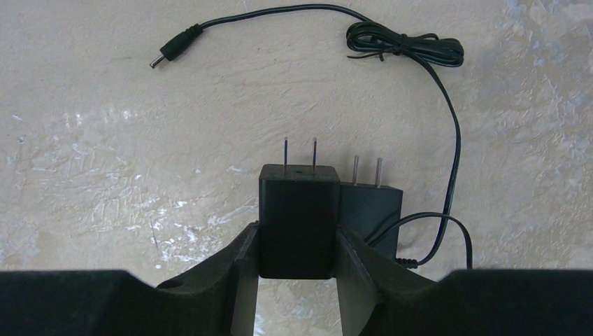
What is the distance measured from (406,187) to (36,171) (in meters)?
0.220

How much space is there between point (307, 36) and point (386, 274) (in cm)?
14.4

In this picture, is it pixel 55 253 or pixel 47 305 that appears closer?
pixel 47 305

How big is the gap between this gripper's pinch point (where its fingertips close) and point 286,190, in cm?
3.1

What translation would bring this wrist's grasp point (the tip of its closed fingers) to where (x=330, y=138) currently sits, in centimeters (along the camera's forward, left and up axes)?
(3.0, -1.8, 4.6)

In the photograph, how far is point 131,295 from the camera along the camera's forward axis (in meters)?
0.038

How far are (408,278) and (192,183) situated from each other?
0.456ft

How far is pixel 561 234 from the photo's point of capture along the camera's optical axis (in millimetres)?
182

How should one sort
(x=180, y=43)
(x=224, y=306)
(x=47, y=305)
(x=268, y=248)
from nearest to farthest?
(x=47, y=305) < (x=224, y=306) < (x=268, y=248) < (x=180, y=43)

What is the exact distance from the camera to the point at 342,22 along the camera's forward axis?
0.175 meters

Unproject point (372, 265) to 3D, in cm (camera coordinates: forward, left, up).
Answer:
(8.8, -2.0, -2.7)

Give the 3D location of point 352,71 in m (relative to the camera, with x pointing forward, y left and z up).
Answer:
(0.177, -0.029, 0.059)

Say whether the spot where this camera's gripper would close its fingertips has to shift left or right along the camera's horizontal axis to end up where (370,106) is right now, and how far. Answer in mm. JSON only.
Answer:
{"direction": "right", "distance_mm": 42}

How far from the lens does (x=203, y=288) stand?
0.217ft

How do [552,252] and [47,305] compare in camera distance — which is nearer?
[47,305]

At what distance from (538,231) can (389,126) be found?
112 millimetres

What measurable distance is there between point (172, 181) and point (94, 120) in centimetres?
5.8

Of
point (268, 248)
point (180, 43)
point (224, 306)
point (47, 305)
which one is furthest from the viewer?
point (180, 43)

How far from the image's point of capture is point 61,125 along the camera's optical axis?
17.6 cm

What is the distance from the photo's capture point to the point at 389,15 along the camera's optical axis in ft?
0.576

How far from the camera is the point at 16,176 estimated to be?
17.7 cm

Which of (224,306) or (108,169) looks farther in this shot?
(108,169)

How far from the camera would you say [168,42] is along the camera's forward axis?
170mm

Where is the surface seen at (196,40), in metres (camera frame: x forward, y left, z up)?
(0.175, 0.061, 0.076)

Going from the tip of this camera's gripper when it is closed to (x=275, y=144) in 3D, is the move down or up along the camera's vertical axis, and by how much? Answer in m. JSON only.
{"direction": "up", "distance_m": 0.042}

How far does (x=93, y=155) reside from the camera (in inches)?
6.98

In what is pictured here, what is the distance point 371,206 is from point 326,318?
79 mm
